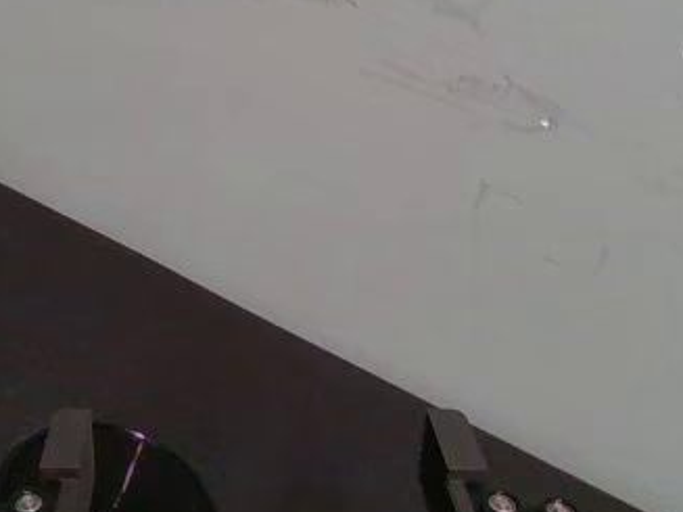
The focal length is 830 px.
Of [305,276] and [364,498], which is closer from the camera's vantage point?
[364,498]

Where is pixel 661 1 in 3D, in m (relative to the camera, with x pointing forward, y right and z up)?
(0.356, 0.133, 0.107)

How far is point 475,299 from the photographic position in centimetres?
42.6

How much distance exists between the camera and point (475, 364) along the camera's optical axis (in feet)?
1.444

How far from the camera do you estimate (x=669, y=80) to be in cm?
36.9

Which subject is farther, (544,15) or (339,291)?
(339,291)

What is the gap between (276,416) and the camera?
38.0 centimetres

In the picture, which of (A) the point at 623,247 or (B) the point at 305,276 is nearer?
(A) the point at 623,247

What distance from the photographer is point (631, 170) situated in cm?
38.8

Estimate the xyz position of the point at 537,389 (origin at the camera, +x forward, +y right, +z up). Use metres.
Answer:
(0.440, 0.098, -0.067)

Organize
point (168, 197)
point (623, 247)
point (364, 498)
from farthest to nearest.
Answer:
point (168, 197) > point (623, 247) > point (364, 498)

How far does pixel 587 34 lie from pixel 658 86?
0.038 m

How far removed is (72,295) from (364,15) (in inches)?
7.52

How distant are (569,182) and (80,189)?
0.252 meters

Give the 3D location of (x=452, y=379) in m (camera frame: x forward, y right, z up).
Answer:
(0.446, 0.056, -0.063)

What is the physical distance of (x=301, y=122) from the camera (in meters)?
0.403

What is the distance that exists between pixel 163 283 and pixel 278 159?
0.089 metres

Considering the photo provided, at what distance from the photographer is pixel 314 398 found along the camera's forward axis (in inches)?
15.83

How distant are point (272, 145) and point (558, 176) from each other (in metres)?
0.136

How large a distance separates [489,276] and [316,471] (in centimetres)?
13.0

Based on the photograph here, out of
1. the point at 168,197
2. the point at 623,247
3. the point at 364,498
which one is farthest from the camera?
the point at 168,197

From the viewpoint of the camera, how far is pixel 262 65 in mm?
395

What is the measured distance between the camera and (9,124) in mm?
432
